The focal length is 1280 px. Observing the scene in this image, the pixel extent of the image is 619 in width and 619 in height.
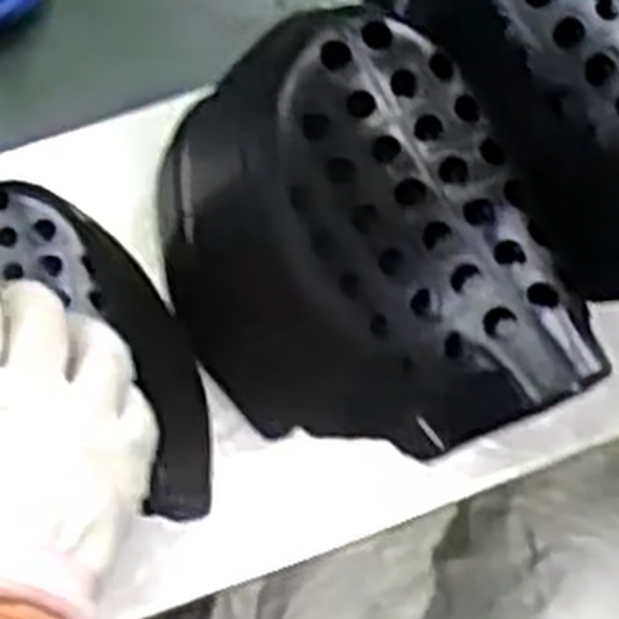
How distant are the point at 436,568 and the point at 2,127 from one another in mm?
422

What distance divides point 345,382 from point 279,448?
0.11 meters

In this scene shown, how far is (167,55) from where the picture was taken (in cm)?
69.6

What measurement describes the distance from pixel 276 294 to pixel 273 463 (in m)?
0.09

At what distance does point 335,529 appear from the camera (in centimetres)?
62.2

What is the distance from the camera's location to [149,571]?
0.62 meters

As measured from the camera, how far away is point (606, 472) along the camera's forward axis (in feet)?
2.97

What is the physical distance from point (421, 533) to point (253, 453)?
31.9cm

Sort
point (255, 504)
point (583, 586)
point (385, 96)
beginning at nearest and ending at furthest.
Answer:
point (385, 96) → point (255, 504) → point (583, 586)

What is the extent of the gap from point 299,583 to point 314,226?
20.12 inches

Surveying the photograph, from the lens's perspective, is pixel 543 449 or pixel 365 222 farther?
pixel 543 449

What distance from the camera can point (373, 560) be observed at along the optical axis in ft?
2.99

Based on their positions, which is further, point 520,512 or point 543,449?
point 520,512

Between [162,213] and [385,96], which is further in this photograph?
[162,213]

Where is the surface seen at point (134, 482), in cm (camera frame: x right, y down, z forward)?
(-5.9, 5.8, 43.1)

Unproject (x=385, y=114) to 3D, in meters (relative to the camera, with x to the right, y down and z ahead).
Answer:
(0.026, -0.066, 0.437)

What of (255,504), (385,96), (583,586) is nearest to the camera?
(385,96)

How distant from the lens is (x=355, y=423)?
52.4cm

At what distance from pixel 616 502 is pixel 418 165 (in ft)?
1.55

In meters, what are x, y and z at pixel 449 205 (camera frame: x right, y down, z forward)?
(0.046, -0.035, 0.433)

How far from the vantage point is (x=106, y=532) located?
1.357ft

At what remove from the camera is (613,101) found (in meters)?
0.43

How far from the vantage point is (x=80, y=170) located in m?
0.66
